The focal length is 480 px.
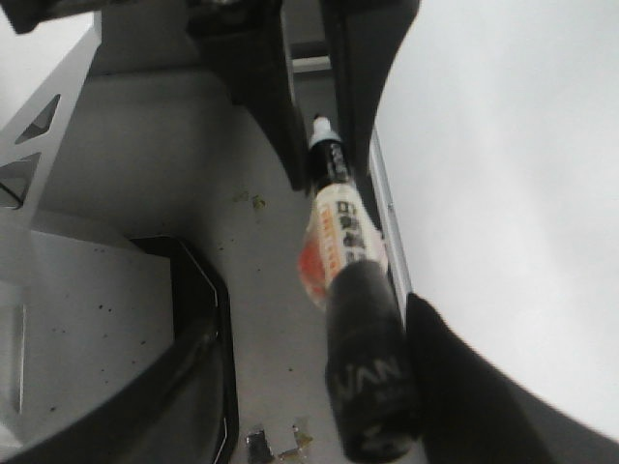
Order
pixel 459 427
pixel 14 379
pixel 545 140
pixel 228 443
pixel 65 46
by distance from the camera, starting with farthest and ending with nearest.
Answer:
pixel 228 443
pixel 14 379
pixel 65 46
pixel 545 140
pixel 459 427

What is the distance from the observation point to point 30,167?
0.444 meters

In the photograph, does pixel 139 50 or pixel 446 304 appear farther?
pixel 139 50

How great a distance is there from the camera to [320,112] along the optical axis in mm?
1224

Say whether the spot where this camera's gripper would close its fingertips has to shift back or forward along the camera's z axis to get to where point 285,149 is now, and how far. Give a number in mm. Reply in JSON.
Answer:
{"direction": "forward", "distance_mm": 57}

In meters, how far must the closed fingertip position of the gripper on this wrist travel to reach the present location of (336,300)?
0.013

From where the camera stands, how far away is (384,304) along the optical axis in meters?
0.112

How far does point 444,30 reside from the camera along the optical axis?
40.0cm

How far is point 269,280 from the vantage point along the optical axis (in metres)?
1.094

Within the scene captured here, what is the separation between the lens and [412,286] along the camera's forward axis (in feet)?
1.355

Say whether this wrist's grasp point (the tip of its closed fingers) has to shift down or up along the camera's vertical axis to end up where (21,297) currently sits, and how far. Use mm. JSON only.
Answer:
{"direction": "down", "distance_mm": 46}

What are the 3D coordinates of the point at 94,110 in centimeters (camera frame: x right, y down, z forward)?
(-52.4, -27.2, 118.5)

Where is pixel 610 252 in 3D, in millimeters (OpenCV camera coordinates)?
(184, 19, 292)

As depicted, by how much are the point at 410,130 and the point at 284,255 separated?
2.381 feet

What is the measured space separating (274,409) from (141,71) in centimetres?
88.7

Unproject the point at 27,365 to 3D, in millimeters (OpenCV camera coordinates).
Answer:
(-282, 146, 486)

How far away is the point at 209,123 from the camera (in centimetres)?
120.3

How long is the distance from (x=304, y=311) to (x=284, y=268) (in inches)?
4.32

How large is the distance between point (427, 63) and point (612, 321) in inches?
9.63

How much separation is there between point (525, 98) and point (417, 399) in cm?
30.6

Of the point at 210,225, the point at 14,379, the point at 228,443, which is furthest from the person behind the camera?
the point at 210,225

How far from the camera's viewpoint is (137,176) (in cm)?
114.0

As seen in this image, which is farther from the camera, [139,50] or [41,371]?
[139,50]

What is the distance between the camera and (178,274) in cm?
92.1

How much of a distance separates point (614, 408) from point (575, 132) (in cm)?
17.1

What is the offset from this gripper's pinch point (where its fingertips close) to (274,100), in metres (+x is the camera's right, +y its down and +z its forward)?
(-0.013, -0.071, 0.037)

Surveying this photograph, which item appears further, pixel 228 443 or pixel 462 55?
pixel 228 443
